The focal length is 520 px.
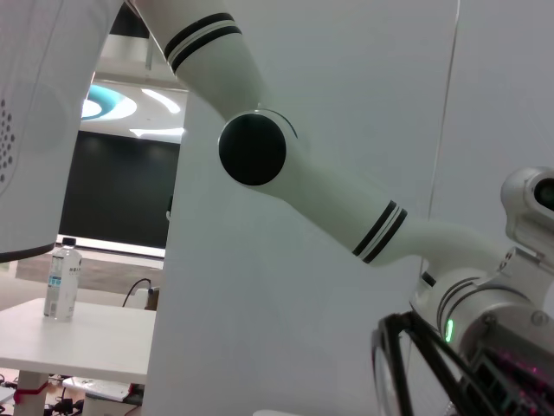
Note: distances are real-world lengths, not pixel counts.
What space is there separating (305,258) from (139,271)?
3.688 m

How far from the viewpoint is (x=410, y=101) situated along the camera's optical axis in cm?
73.8

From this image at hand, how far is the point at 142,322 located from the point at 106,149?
3851mm

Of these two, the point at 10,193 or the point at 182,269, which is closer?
the point at 10,193

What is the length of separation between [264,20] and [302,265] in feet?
1.158

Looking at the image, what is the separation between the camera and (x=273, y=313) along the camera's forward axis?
0.737 metres

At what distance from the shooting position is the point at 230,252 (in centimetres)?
74.3

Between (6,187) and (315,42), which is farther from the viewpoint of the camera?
(315,42)

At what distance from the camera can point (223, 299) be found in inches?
29.19

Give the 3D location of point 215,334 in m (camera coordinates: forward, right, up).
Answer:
(0.740, -0.095, -0.175)

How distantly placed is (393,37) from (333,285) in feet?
1.177

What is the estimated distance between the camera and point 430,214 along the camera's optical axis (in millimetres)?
731

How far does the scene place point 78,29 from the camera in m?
0.293

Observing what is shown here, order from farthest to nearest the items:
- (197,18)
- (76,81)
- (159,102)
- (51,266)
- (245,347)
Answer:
(159,102) > (51,266) > (245,347) > (197,18) > (76,81)

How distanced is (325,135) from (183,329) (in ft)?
1.116

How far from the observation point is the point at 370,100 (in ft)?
2.428

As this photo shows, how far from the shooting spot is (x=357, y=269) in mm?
733

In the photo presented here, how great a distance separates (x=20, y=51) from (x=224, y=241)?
522 mm

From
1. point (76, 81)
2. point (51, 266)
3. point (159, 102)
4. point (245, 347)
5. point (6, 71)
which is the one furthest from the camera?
point (159, 102)

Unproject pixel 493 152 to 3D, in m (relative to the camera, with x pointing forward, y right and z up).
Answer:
(0.731, 0.292, 0.080)

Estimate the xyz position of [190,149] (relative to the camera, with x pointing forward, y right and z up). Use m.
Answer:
(0.753, -0.133, 0.086)

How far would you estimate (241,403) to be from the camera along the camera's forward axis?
2.413 feet

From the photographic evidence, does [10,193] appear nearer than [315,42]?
Yes
